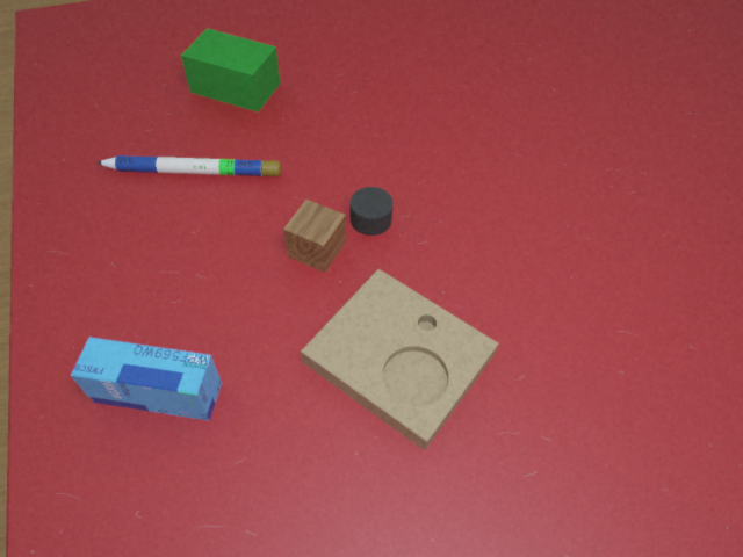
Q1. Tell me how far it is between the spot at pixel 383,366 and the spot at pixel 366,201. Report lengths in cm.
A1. approximately 11.5 centimeters

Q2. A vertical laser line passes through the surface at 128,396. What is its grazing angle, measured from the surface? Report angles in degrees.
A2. approximately 0°

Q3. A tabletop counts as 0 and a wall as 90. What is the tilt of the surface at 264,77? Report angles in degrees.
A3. approximately 90°

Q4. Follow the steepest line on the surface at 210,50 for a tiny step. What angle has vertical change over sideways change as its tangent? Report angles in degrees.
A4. approximately 0°

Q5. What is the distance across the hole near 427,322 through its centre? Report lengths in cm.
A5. approximately 1.1 centimeters

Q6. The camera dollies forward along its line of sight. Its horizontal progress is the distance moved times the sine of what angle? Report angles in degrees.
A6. approximately 35°

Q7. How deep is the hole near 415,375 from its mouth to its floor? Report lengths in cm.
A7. approximately 0.6 centimeters

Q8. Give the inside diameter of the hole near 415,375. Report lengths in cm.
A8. approximately 3.5 centimeters

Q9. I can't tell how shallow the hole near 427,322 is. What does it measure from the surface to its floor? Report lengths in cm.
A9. approximately 0.8 centimeters

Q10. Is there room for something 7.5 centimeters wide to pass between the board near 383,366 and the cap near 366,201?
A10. no

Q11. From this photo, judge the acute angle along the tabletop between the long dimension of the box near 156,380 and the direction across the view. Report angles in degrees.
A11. approximately 9°

